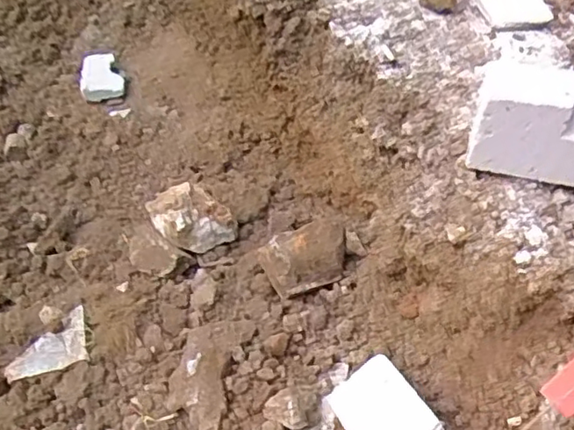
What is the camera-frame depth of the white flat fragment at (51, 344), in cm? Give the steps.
Edges: (4, 376), (84, 311)
Physical size across the view ≈ 11.5 cm
Size in pixels = sqrt((84 - 4)^2 + (376 - 311)^2) = 103 px
Focal length ≈ 620 px
Distance from the camera = focal length * physical size / size in pixels = 620 * 11.5 / 103 = 69.2 cm
